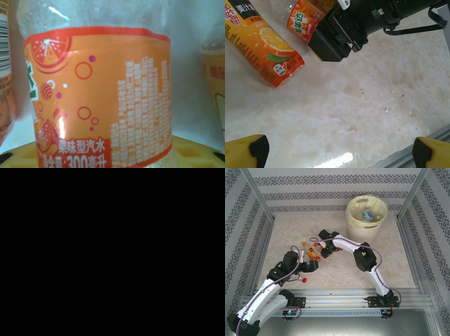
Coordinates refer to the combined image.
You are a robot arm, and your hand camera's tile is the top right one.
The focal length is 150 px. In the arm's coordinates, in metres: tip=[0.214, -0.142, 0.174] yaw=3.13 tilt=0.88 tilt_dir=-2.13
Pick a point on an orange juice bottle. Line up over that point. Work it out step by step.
Orange juice bottle: at (263, 44)
Going straight down, the gripper lands at: (285, 134)
Gap right in the image ≈ -0.049 m
Gap up in the image ≈ 0.109 m
Image right, in the arm's axes = (cos(yaw), sin(yaw)) = (cos(3.13), sin(3.13)) = (-1.000, 0.012)
Image up, in the arm's axes = (-sin(yaw), cos(yaw)) = (-0.012, -1.000)
Move = gap right × image right + gap up × image up = -0.049 × (-1.000, 0.012) + 0.109 × (-0.012, -1.000) = (0.048, -0.110) m
Goal = tip + move = (0.214, -0.142) + (0.048, -0.110) = (0.262, -0.252) m
Length of the move = √(0.048² + (-0.110)²) = 0.120 m
Already lined up (within 0.02 m)? 0.120 ≥ 0.02, so no
